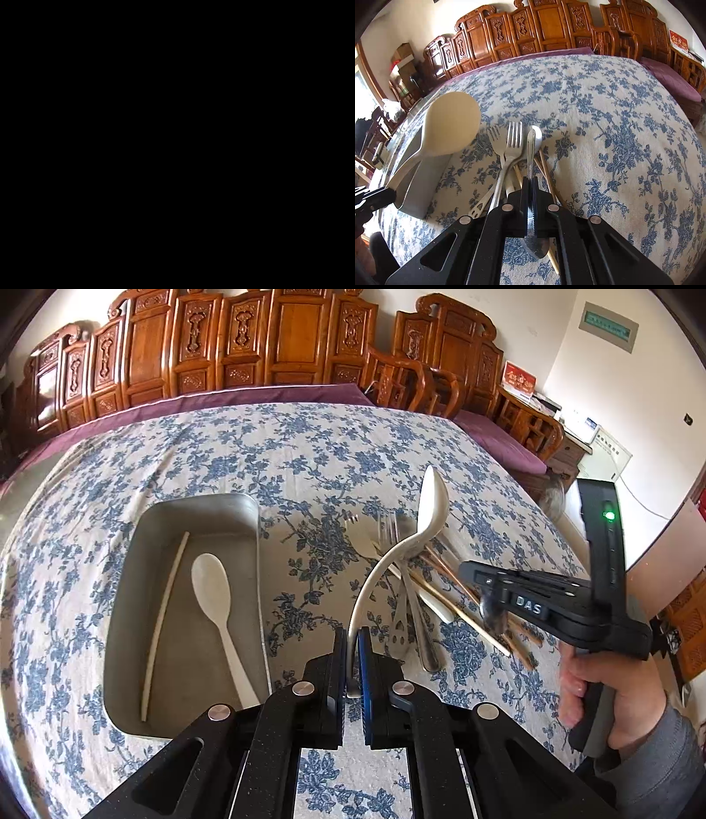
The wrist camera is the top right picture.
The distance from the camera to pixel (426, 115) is 3 inches.
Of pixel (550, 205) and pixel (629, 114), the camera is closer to pixel (550, 205).
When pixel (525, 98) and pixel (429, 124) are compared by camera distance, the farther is pixel (525, 98).
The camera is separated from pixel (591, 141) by 7 inches.
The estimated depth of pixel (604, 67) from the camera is 13 inches.
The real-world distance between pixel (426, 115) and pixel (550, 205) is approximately 5 inches.
